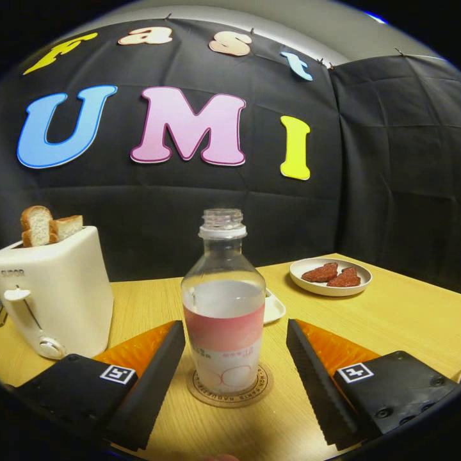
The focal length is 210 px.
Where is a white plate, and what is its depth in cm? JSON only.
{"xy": [330, 285], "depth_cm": 42.1}
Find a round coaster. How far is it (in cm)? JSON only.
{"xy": [229, 392], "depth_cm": 14.9}
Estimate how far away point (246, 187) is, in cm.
66.2
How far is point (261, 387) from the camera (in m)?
0.168
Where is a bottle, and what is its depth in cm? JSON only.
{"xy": [223, 307], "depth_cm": 12.3}
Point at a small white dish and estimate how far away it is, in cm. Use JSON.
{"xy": [274, 307], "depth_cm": 35.8}
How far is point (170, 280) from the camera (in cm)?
44.7
